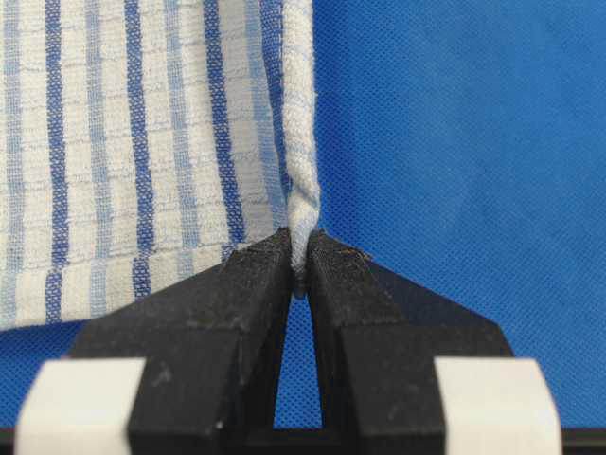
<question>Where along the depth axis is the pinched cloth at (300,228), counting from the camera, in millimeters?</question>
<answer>141</answer>
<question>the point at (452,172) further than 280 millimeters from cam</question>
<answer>no</answer>
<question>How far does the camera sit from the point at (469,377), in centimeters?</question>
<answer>7.3</answer>
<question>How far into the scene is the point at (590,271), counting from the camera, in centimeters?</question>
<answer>21.0</answer>
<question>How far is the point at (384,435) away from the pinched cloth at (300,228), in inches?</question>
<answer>3.1</answer>
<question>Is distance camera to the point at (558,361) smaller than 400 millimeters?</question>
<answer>yes</answer>
